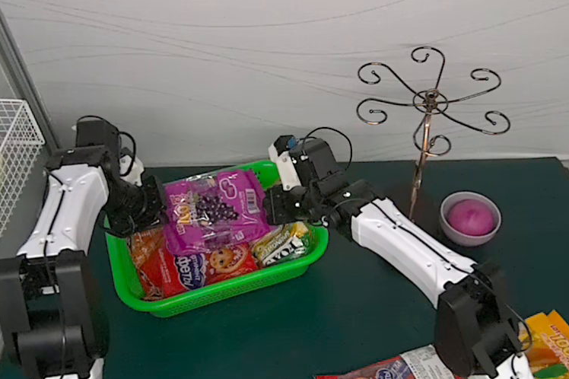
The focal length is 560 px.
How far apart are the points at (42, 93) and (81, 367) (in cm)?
73.0
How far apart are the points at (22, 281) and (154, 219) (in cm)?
32.4
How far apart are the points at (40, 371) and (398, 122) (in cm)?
58.6
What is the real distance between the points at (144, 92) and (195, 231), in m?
0.346
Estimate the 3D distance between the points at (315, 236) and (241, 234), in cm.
13.5
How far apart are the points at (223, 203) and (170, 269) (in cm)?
15.1
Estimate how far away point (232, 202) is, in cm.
100.1
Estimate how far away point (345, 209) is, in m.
0.781
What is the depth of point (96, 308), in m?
0.610
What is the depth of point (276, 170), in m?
0.941
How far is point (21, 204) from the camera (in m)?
0.764
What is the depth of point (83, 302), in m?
0.576
